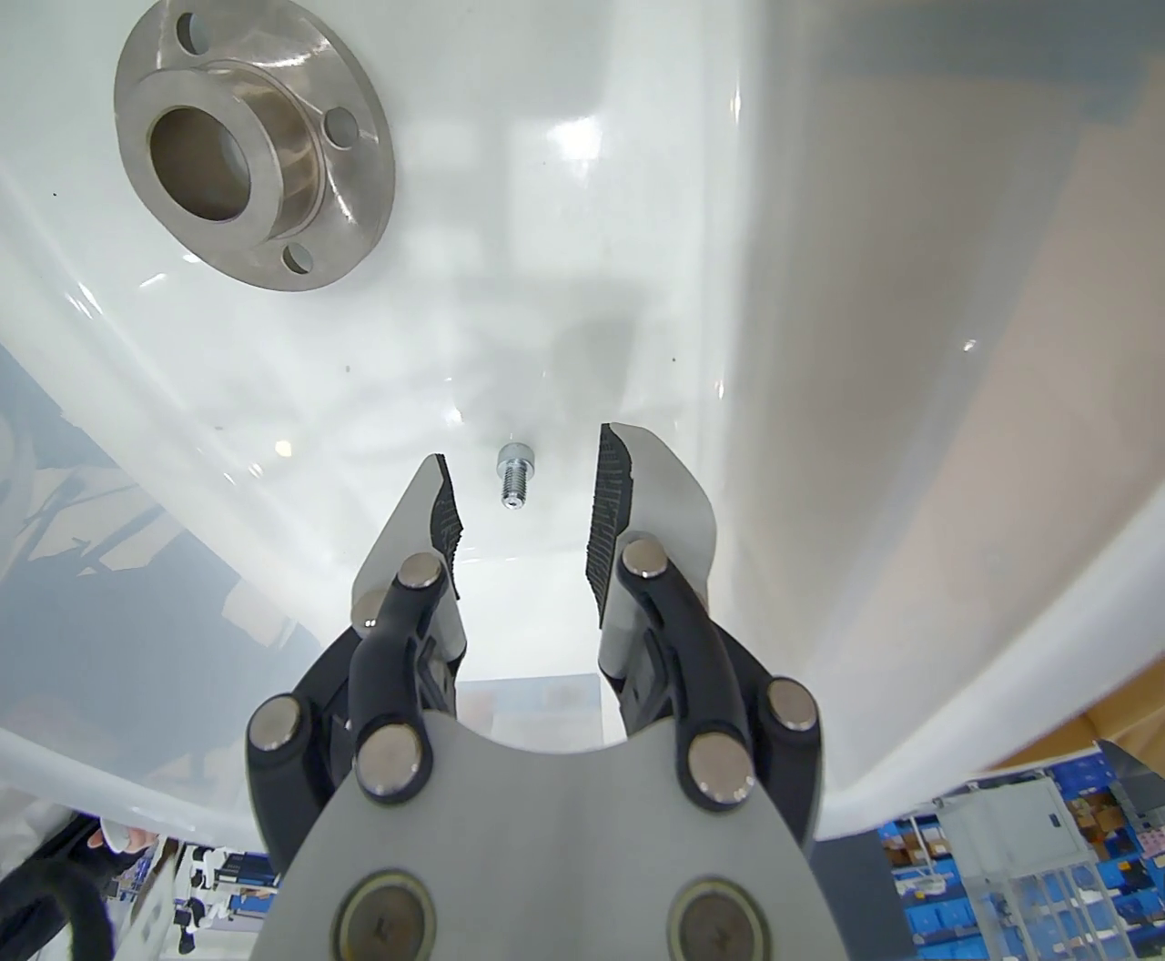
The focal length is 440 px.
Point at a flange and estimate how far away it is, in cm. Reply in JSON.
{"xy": [254, 146], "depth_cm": 7.1}
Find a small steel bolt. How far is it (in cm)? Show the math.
Pixel: (514, 477)
Edge pixels: (508, 508), (519, 442)
Size in pixels = sqrt((519 - 508)^2 + (508 - 442)^2) = 67 px
Physical size: about 2.3 cm
Depth = focal length * physical size / size in pixels = 440 * 2.3 / 67 = 15.1 cm
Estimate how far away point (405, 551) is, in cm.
9.3
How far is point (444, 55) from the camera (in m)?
0.08
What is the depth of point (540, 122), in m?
0.09
